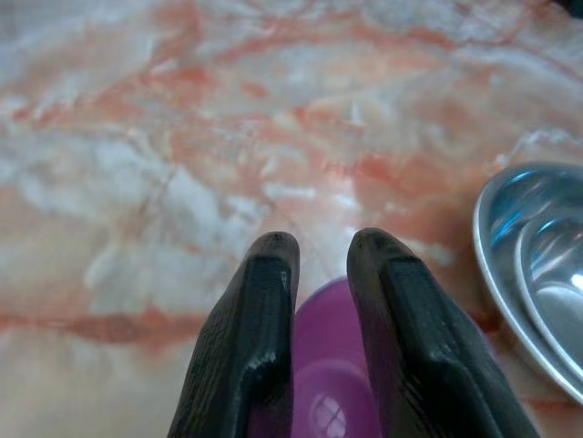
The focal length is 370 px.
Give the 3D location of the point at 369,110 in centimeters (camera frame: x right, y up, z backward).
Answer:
(7.0, 9.6, -33.6)

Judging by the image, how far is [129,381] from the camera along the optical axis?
17.4 cm

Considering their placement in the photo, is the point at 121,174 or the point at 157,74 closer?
the point at 121,174

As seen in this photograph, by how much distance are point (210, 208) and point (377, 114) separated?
0.598ft

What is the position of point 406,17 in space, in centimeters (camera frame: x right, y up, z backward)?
(14.8, 25.6, -47.4)

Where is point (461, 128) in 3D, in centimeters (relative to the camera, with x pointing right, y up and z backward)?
(15.8, 8.3, -34.3)

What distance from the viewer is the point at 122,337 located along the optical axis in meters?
0.186

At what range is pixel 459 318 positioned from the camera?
0.203ft

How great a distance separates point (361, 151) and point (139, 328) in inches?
8.10

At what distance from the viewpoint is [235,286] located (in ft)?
0.234

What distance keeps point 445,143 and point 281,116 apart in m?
0.146

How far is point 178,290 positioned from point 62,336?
5.8 cm

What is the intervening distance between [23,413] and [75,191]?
127mm

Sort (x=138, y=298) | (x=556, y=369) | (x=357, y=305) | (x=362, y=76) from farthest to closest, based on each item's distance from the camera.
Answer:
(x=362, y=76)
(x=138, y=298)
(x=556, y=369)
(x=357, y=305)

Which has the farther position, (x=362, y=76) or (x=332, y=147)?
(x=362, y=76)

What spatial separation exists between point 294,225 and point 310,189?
0.117ft

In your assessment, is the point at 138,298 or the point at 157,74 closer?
the point at 138,298

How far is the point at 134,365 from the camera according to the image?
179 millimetres

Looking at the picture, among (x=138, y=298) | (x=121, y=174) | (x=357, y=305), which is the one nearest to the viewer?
(x=357, y=305)

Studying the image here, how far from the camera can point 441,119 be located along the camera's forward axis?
1.139 ft

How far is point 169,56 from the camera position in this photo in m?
0.340

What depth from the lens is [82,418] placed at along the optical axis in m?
0.163

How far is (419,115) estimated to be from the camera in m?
0.345
